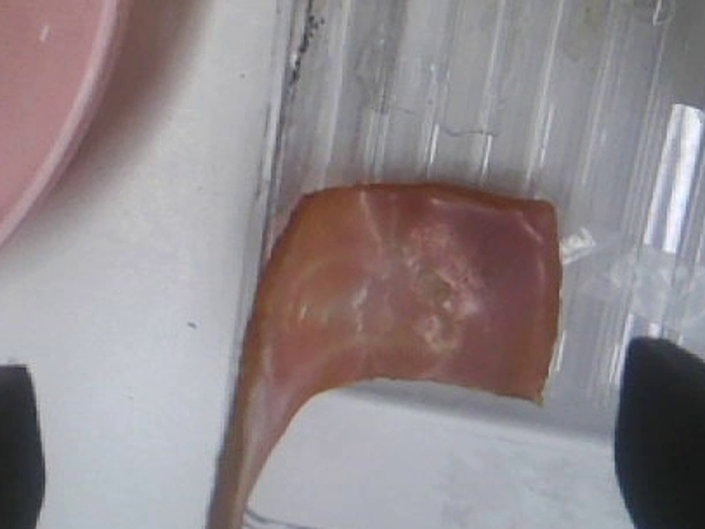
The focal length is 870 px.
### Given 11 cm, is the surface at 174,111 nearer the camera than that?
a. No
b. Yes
a. No

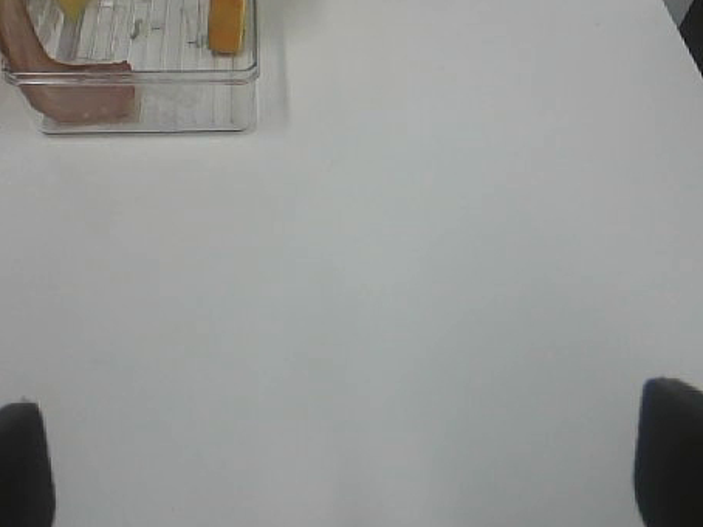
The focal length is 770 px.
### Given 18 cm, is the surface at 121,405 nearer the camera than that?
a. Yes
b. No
b. No

